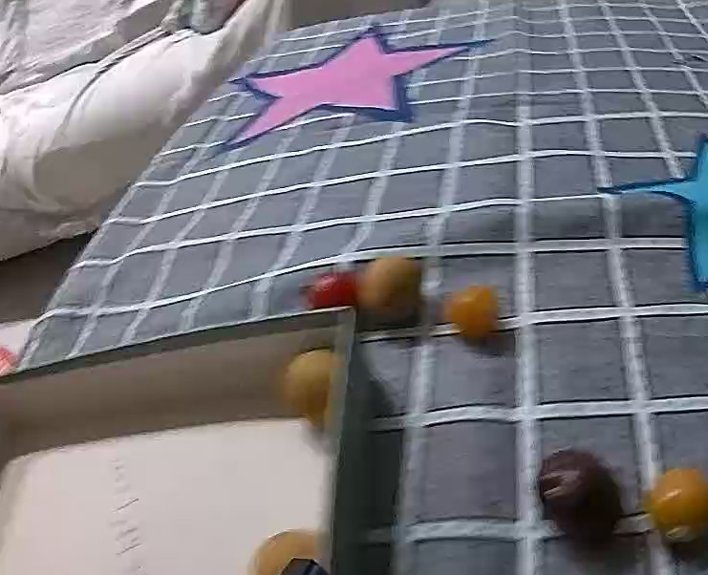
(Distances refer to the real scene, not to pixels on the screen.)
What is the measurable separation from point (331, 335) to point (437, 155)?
0.17 meters

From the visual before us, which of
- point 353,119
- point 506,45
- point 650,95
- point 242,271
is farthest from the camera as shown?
point 506,45

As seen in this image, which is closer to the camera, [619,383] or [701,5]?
[619,383]

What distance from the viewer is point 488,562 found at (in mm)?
155

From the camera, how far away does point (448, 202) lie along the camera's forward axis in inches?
11.59

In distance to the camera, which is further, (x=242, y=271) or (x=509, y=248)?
(x=242, y=271)

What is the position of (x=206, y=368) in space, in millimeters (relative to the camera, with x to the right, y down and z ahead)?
(-58, 29, 224)

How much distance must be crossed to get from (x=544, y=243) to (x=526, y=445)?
0.10 metres

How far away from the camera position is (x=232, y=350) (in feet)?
0.72

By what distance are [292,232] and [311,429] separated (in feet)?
0.43

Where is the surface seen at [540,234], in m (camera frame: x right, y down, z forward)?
(0.080, -0.025, 0.250)

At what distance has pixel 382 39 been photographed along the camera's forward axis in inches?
20.76

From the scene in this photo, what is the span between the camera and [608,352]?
0.647 ft

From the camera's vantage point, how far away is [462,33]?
1.606 ft

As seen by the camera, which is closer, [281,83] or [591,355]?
[591,355]

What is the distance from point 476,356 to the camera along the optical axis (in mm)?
214

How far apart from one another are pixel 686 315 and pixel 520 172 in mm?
128

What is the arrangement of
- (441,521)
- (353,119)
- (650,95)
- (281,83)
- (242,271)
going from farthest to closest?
1. (281,83)
2. (353,119)
3. (650,95)
4. (242,271)
5. (441,521)

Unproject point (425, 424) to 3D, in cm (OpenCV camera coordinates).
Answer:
(2.4, 4.7, 19.8)

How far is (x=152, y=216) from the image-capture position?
381 millimetres

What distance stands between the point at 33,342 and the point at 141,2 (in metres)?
1.50

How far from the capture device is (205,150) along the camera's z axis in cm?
43.3

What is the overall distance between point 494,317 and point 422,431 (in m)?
0.05
